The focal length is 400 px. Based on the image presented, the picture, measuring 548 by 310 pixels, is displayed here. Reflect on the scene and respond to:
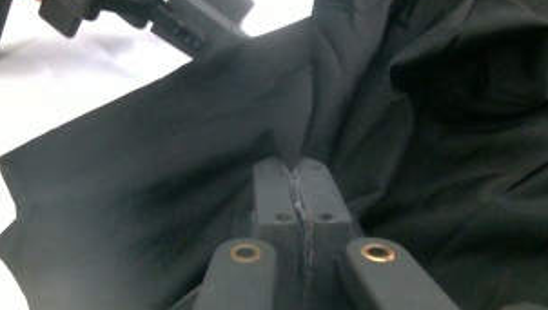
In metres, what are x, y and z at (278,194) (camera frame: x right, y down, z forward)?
(0.001, 0.009, 0.091)

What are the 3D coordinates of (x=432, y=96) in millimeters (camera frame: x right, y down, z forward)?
(69, -25, 178)

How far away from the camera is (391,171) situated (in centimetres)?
15.5

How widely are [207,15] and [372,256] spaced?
0.136m

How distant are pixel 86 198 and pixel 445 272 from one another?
12.6 cm

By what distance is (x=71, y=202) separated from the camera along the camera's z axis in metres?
0.136

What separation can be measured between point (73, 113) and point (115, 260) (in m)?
0.100

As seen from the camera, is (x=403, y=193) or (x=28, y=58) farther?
(x=28, y=58)

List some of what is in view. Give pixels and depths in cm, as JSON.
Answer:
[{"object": "black cloth", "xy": [501, 84], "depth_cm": 17.2}]

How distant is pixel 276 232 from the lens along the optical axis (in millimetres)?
77

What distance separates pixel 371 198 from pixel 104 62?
16.7 cm

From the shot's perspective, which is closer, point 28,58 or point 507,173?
point 507,173

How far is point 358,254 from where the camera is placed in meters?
0.070

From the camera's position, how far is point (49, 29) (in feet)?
0.782

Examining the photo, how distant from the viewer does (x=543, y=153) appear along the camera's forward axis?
0.500 ft

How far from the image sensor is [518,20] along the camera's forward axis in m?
0.172

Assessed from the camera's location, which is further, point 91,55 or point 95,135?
point 91,55

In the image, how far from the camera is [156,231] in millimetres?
139
